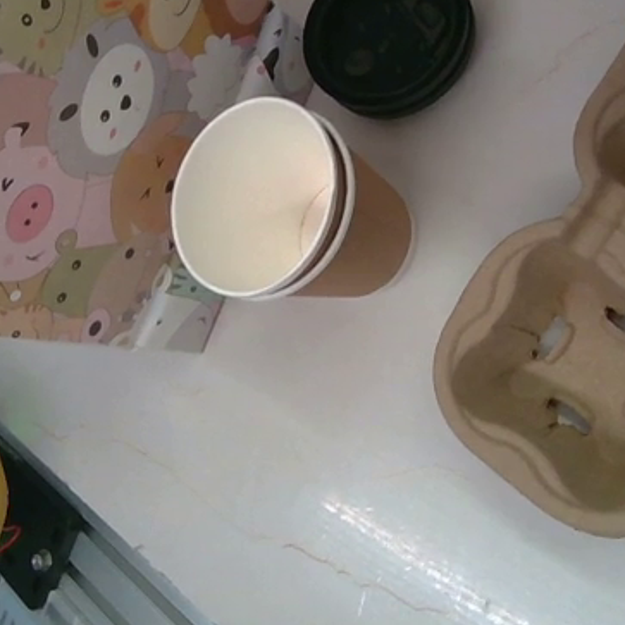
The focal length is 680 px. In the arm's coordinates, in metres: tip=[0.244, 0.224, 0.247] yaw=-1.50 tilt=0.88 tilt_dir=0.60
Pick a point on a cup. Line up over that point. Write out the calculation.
Cup: at (283, 214)
Going straight down, the gripper lands at: (618, 434)
Error right in the image ≈ -0.153 m
Error up in the image ≈ 0.111 m
Image right, in the arm's axes = (cos(yaw), sin(yaw)) = (cos(-1.50), sin(-1.50)) = (0.071, -0.997)
Image up, in the arm's axes = (-sin(yaw), cos(yaw)) = (0.997, 0.071)
Move = error right · image right + error up · image up = -0.153 · (0.071, -0.997) + 0.111 · (0.997, 0.071) = (0.100, 0.160) m
Target = tip + move = (0.244, 0.224) + (0.100, 0.160) = (0.344, 0.384) m
Length of the move = √(0.100² + 0.160²) = 0.189 m
Already lined up (within 0.02 m)? 0.189 ≥ 0.02, so no
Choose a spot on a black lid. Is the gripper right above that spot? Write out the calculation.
Black lid: at (389, 30)
Going straight down, the gripper lands at: (618, 434)
Error right in the image ≈ -0.093 m
Error up in the image ≈ 0.210 m
Image right, in the arm's axes = (cos(yaw), sin(yaw)) = (cos(-1.50), sin(-1.50)) = (0.071, -0.997)
Image up, in the arm's axes = (-sin(yaw), cos(yaw)) = (0.997, 0.071)
Move = error right · image right + error up · image up = -0.093 · (0.071, -0.997) + 0.210 · (0.997, 0.071) = (0.203, 0.108) m
Target = tip + move = (0.244, 0.224) + (0.203, 0.108) = (0.447, 0.332) m
Length of the move = √(0.203² + 0.108²) = 0.230 m
Lined up (within 0.02 m)? 0.230 ≥ 0.02, so no
